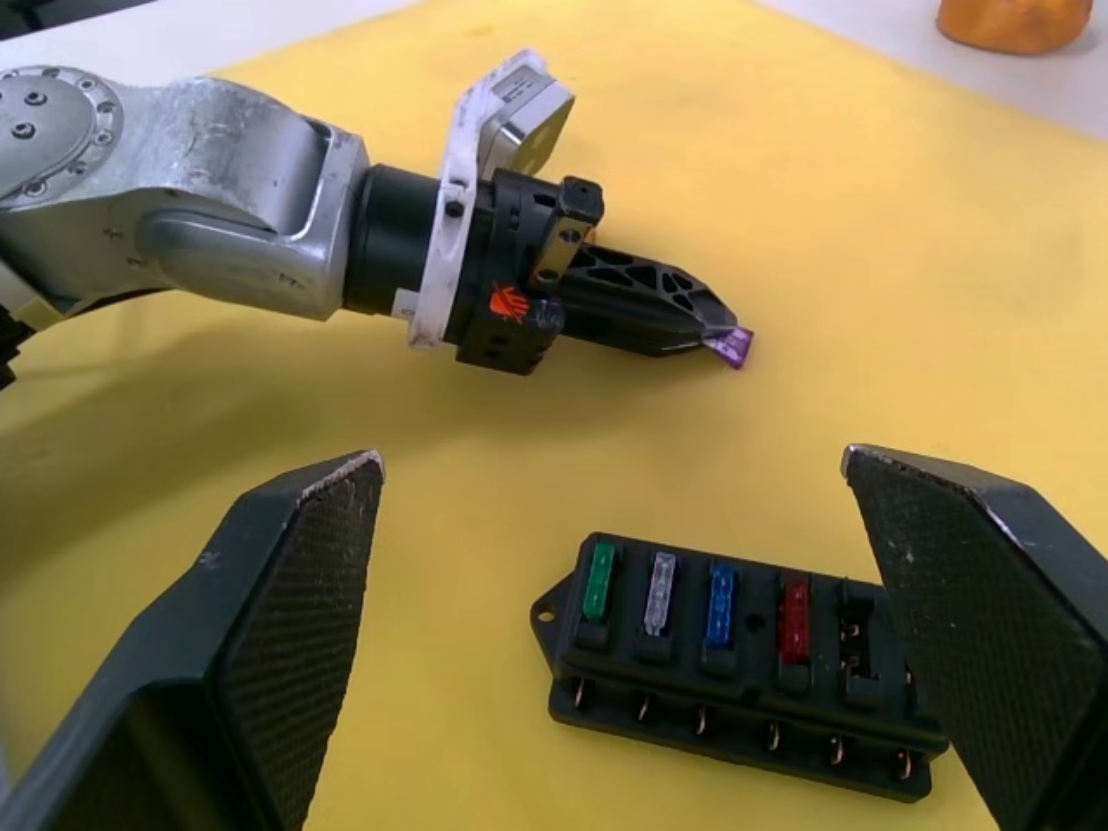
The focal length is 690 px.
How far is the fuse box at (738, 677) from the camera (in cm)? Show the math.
True size ≈ 4.9 cm
Endpoints: (720, 759), (765, 565)
Size in the image = sqrt((765 - 720)^2 + (759 - 565)^2) = 199 px
Distance = focal length * true size / size in the image = 690 * 4.9 / 199 = 17.0 cm
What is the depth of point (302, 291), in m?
0.219
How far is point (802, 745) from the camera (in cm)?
16.7
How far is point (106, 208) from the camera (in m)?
0.194
